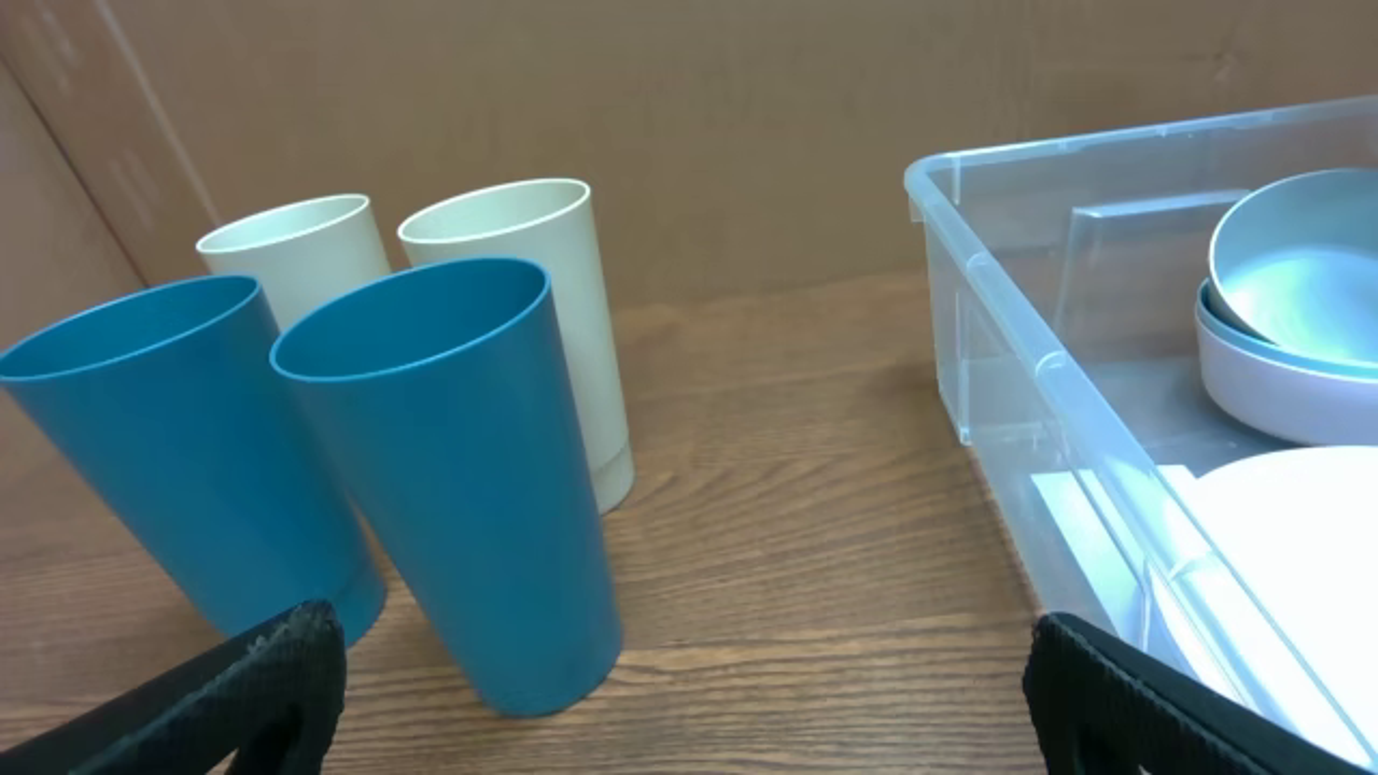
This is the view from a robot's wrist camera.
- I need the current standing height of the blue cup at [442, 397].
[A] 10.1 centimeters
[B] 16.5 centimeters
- B
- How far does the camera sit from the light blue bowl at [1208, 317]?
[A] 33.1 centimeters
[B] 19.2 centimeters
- A
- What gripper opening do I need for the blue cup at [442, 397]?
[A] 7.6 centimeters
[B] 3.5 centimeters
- A
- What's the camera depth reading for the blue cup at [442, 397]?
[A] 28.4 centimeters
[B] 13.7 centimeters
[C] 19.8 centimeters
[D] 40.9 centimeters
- C
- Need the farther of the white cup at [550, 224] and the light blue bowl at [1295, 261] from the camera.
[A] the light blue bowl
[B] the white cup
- A
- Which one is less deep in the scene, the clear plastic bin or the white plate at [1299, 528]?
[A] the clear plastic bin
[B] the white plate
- B
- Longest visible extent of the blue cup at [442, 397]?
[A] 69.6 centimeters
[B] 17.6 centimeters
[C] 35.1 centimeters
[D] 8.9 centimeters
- B
